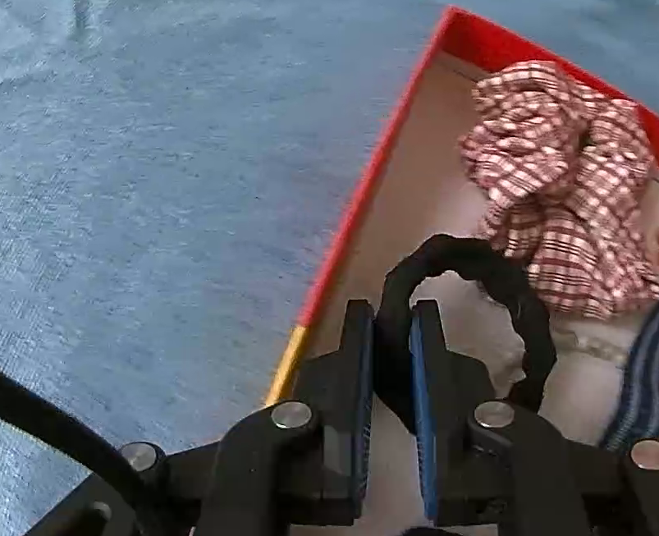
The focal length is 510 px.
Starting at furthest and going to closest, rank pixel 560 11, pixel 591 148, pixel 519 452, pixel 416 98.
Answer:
pixel 560 11 > pixel 416 98 > pixel 591 148 > pixel 519 452

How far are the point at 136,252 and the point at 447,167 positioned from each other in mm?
101

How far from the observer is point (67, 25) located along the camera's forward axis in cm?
15.4

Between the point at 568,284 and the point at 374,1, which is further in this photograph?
the point at 374,1

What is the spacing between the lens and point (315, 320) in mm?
124

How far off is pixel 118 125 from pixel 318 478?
0.12 metres

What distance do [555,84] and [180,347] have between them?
0.460 ft

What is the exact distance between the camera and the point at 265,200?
0.489ft

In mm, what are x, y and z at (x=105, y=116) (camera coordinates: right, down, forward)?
(-74, -46, 147)

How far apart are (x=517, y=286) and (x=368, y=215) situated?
0.158 feet

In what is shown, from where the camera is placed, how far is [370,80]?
0.557ft

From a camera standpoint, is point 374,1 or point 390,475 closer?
point 390,475

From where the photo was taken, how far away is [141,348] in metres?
0.13

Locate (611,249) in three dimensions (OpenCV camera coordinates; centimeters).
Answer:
(8.4, -0.3, 13.4)

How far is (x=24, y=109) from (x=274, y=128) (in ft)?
0.29

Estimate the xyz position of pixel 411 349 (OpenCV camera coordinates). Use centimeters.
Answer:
(1.7, 1.8, 10.7)

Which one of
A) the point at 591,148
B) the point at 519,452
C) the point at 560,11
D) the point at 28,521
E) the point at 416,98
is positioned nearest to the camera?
the point at 519,452

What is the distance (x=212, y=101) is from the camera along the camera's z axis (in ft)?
0.51

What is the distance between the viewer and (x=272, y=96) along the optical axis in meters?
0.16

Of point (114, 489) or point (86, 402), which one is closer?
point (114, 489)

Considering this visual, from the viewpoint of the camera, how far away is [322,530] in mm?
119

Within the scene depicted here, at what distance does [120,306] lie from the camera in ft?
0.43
